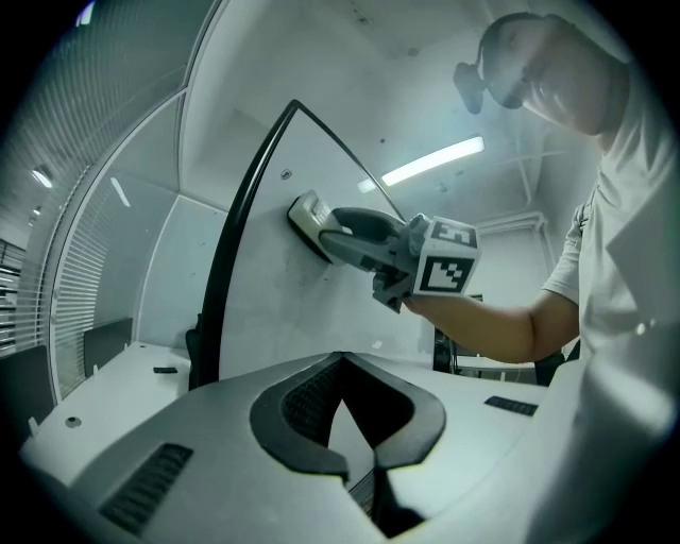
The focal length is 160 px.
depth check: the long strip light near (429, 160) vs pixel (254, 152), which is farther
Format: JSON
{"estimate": "pixel (254, 152)"}
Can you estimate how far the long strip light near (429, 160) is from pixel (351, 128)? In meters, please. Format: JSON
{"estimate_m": 1.248}
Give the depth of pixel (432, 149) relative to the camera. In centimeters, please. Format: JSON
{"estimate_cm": 181.5}
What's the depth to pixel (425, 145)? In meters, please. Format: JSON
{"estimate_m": 1.797}
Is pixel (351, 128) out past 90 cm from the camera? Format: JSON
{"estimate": true}
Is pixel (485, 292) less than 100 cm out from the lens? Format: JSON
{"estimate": false}
